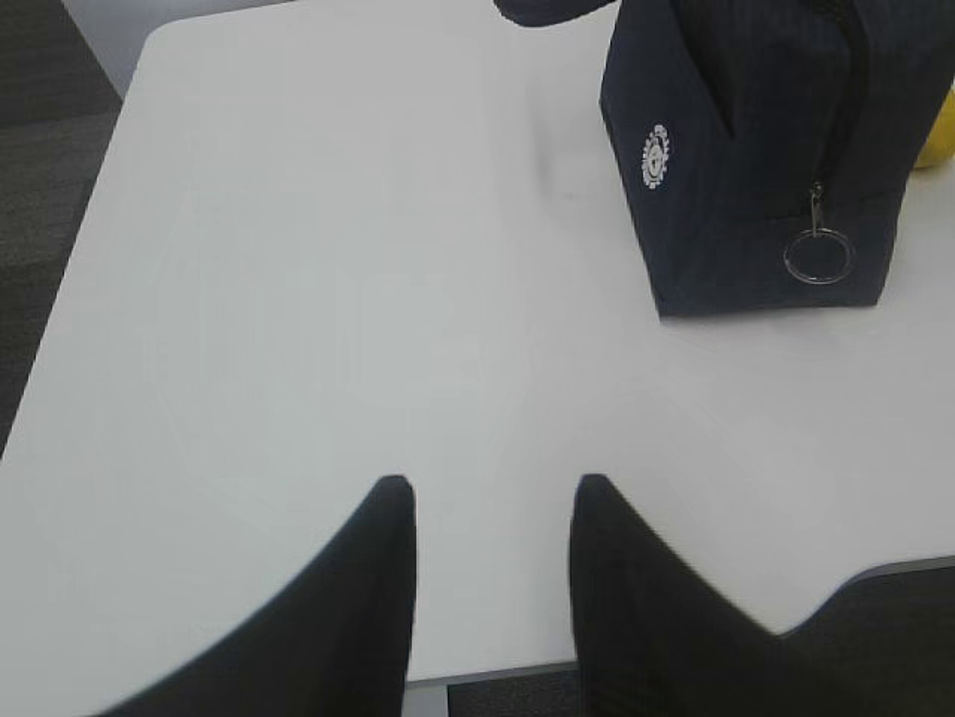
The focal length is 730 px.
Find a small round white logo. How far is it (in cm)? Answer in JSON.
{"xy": [655, 157], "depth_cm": 34.3}
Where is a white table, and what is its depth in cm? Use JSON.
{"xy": [330, 269], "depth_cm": 40.1}
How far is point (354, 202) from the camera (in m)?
0.434
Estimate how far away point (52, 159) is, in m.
1.548
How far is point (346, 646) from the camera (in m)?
0.072
